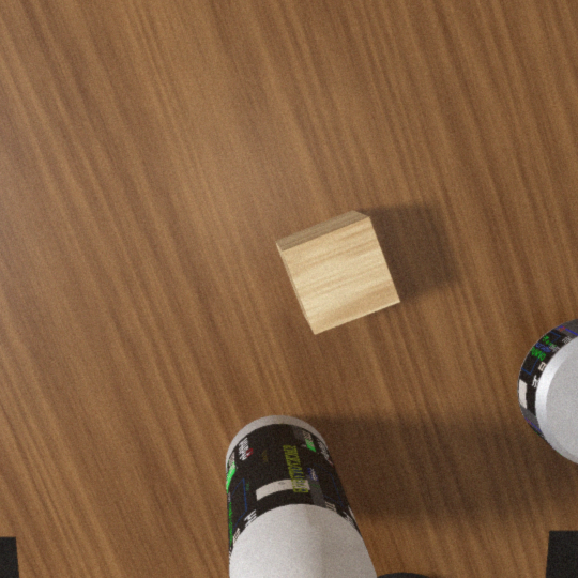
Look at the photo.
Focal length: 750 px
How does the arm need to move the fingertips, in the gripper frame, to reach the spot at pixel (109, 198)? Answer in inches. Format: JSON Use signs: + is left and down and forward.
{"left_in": 2.9, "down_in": -1.1, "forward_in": 13.1}
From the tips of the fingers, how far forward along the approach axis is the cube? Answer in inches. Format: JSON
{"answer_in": 11.0}
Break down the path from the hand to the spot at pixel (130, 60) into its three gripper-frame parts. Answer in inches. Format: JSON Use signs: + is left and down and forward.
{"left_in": 2.4, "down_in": -4.2, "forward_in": 13.2}
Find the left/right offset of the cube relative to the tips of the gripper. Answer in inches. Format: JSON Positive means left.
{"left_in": -2.2}
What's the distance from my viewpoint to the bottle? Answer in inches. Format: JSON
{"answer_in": 13.7}
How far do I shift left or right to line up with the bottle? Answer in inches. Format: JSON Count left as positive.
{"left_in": -1.0}
